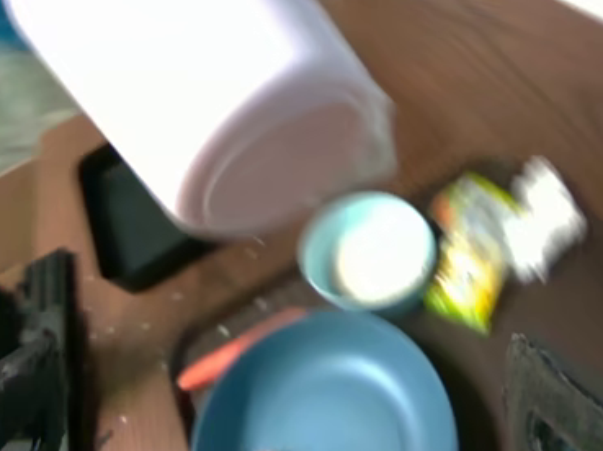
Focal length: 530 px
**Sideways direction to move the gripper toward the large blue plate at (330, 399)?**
right

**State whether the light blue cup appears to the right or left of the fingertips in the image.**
right

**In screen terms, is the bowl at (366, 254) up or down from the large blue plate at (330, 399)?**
up

